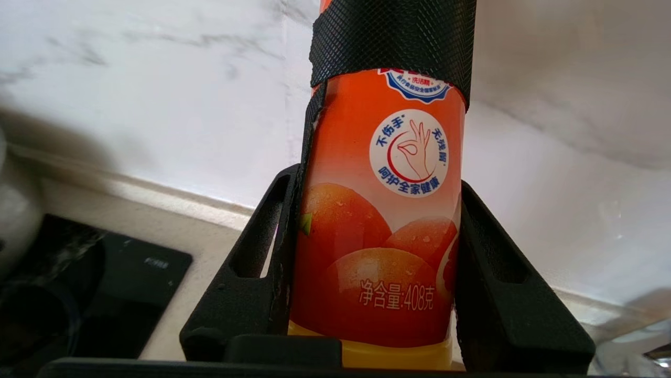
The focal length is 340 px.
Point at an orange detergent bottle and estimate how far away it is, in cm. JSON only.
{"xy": [376, 268], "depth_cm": 9.2}
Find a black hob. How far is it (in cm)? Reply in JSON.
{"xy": [87, 290], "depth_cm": 41.0}
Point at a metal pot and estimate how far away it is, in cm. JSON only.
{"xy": [22, 213], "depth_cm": 41.0}
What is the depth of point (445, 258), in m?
0.098
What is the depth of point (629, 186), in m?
0.248
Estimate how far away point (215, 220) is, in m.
0.441
